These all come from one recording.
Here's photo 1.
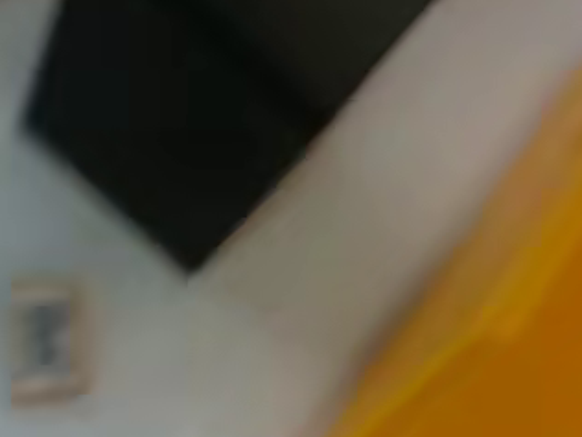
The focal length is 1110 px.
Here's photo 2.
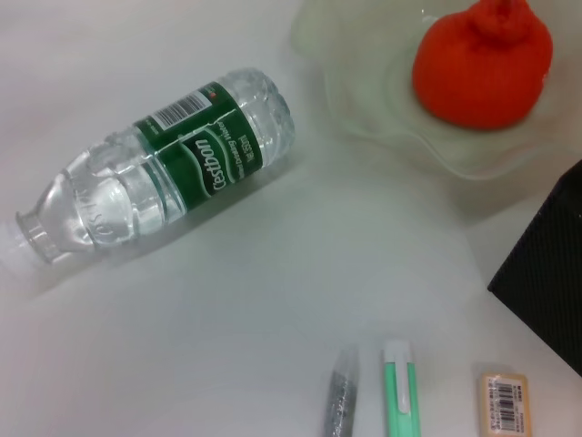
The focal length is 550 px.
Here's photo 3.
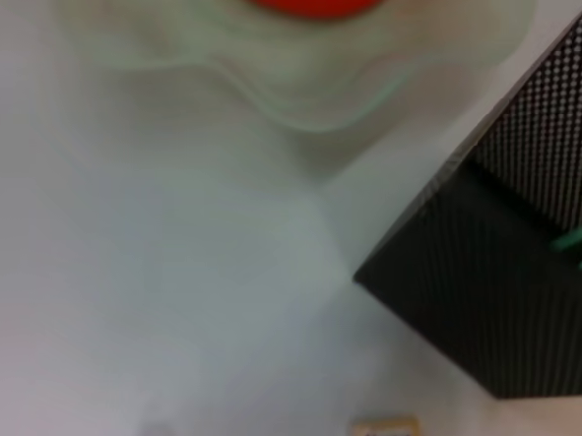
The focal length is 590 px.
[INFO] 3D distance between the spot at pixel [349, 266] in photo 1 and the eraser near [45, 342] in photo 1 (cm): 10
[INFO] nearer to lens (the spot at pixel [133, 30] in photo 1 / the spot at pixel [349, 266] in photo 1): spot at pixel [133, 30] in photo 1
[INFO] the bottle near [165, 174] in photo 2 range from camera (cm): 30
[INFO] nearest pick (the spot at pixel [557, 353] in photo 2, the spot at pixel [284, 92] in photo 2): spot at pixel [557, 353] in photo 2
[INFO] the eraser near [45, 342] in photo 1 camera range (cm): 31
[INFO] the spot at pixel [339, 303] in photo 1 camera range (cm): 35
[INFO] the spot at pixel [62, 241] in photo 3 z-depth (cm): 22
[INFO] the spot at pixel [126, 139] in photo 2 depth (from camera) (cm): 30
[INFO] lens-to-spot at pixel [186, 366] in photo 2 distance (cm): 29
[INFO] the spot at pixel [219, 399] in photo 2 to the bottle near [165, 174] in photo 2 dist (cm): 12
